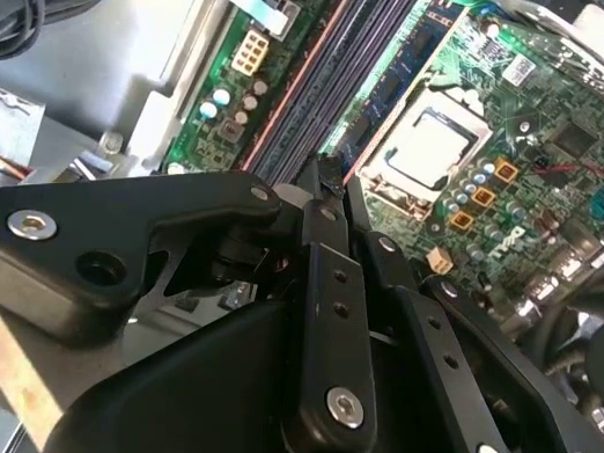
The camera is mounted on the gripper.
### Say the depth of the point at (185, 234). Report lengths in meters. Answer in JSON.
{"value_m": 0.093}

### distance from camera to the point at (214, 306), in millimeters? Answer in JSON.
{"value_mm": 325}

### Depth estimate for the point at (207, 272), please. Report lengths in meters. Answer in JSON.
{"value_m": 0.107}

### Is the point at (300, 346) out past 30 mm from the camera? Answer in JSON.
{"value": true}

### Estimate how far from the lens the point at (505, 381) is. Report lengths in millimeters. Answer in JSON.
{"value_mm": 95}

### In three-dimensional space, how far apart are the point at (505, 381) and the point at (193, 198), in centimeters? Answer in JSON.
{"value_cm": 7.5}

